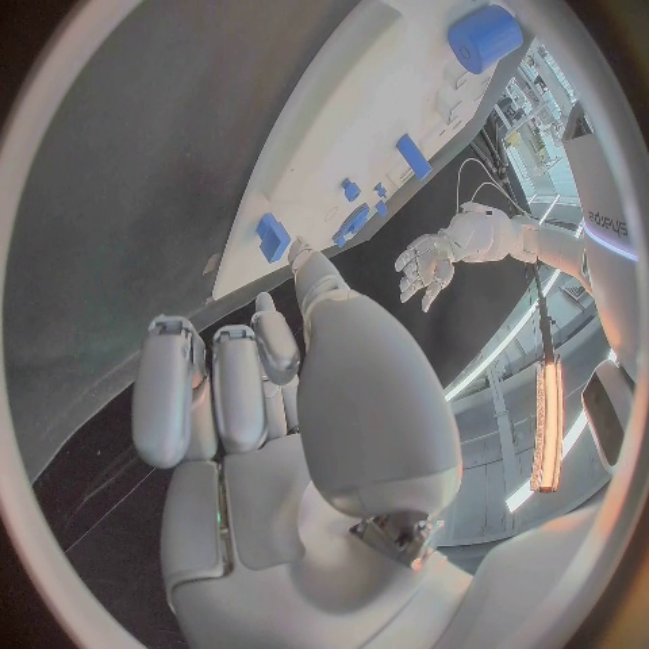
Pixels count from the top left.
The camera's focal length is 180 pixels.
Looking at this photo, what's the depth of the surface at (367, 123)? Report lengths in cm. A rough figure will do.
Roughly 9 cm

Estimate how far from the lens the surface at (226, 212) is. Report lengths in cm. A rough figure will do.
Roughly 10 cm

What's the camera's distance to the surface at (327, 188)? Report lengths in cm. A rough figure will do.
Roughly 14 cm

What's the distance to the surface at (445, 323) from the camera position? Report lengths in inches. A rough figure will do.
Roughly 44 in

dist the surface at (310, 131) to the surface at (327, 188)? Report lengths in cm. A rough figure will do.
Roughly 7 cm

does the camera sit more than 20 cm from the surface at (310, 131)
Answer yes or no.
No

